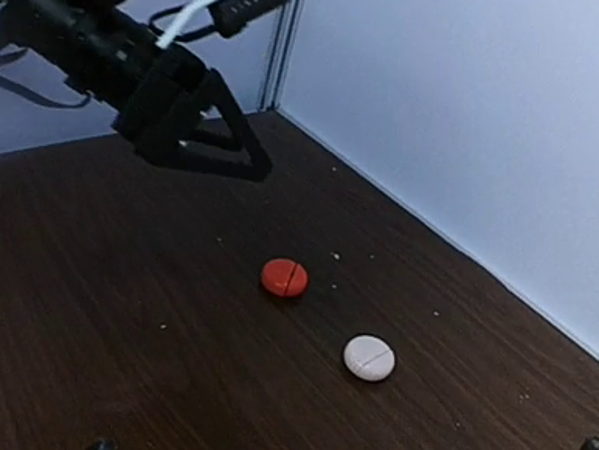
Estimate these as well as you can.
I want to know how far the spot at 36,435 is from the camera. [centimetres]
About 36.4 centimetres.

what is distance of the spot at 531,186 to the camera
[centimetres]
About 62.7 centimetres.

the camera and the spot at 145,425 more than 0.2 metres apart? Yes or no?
Yes.

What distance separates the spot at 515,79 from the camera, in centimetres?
About 61.2 centimetres.

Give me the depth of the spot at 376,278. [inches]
About 24.4 inches.

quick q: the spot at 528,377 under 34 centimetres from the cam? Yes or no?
No.

